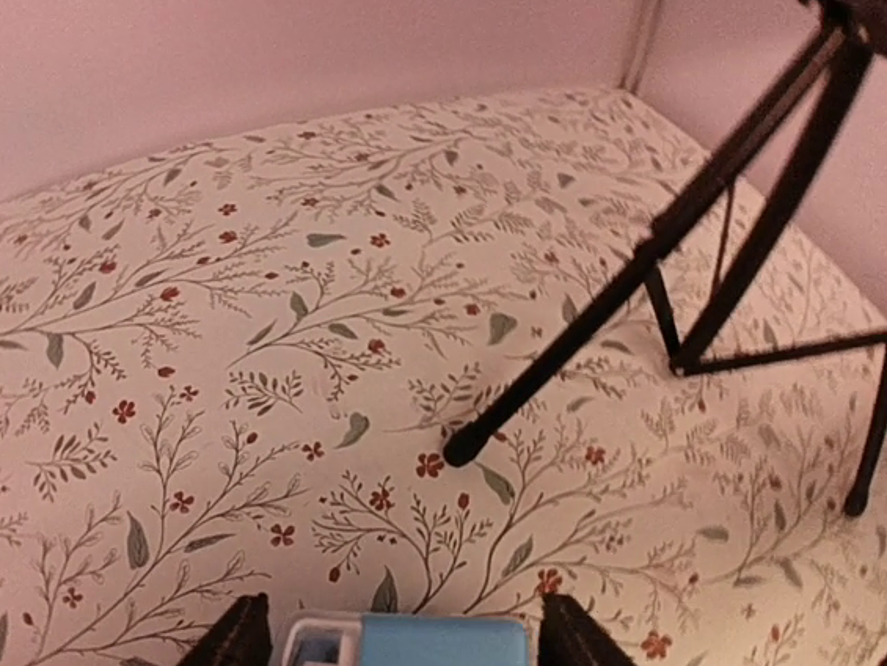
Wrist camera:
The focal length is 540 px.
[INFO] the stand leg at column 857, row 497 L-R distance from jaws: 12.5 inches to the right
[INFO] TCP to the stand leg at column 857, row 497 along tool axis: 5.6 inches
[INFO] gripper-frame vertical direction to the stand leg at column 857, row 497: down
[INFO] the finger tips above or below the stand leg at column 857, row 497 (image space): below
